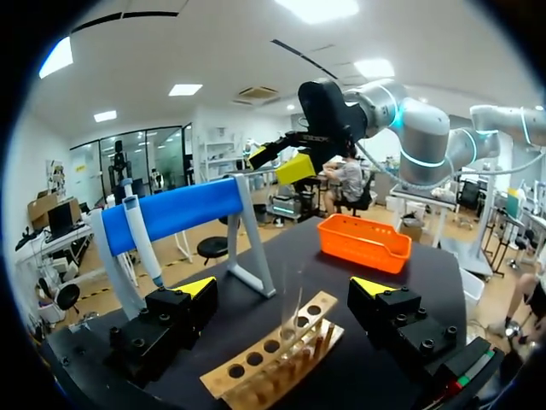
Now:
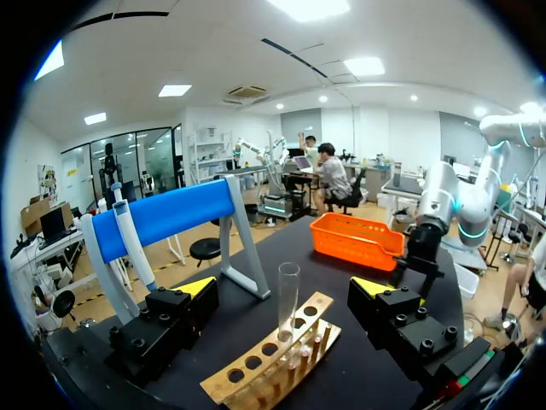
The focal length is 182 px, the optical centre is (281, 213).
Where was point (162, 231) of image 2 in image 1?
[170, 228]
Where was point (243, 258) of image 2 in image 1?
[250, 257]
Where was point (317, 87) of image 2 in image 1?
hidden
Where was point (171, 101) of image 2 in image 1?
[181, 100]
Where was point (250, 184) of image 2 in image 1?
[259, 184]
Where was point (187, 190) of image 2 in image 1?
[196, 188]
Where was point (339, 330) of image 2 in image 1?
[342, 330]
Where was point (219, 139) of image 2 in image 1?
[229, 139]
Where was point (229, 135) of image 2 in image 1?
[239, 135]
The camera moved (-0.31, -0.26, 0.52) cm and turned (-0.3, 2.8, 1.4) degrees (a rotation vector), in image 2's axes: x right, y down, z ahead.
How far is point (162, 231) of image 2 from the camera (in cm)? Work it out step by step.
In image 1: (170, 228)
Lens distortion: too large to triangulate
Depth by eye ≈ 23.7 cm
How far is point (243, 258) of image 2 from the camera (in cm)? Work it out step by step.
In image 1: (250, 257)
Lens distortion: small
Corrected for the turn = (250, 257) rotated by (0.3, -2.8, -1.4) degrees = (242, 257)
Parallax in x = 242 - 243 = -1 px, too small to triangulate
Depth by eye ≈ 54.8 cm
